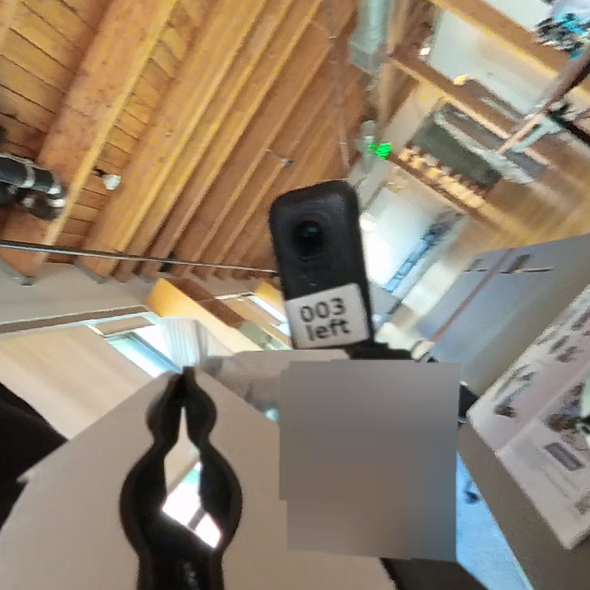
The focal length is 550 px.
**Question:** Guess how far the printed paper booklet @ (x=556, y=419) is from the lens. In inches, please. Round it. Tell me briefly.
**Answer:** Measured from the camera, the printed paper booklet @ (x=556, y=419) is 21 in away.

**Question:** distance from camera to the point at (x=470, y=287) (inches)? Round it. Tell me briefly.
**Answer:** The camera sees the point at (x=470, y=287) at a depth of 166 in.

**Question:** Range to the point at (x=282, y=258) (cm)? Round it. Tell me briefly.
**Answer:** The point at (x=282, y=258) appears at a camera distance of 30 cm.

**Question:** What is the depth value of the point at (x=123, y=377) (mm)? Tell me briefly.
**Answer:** The distance between the lens and the point at (x=123, y=377) is 3528 mm.

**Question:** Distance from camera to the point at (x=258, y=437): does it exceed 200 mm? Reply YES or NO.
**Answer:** NO

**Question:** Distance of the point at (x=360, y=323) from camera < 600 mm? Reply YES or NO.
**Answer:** YES

